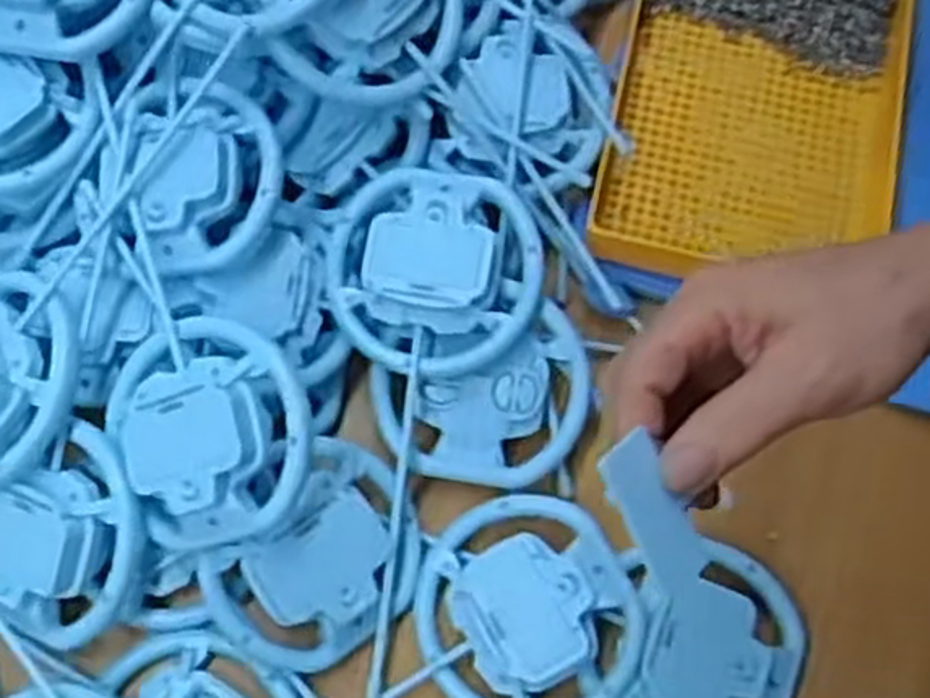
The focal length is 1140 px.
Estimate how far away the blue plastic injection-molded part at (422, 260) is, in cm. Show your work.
Endpoints: (329, 273), (544, 273)
True size ≈ 10.4 cm
Size in pixels = 544 - 329 = 215 px
Depth = focal length · true size / size in pixels = 1140 · 10.4 / 215 = 55.1 cm
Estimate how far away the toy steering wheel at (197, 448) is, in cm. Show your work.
Endpoints: (207, 316), (207, 551)
True size ≈ 10.3 cm
Size in pixels = 551 - 316 = 235 px
Depth = focal length · true size / size in pixels = 1140 · 10.3 / 235 = 50.0 cm
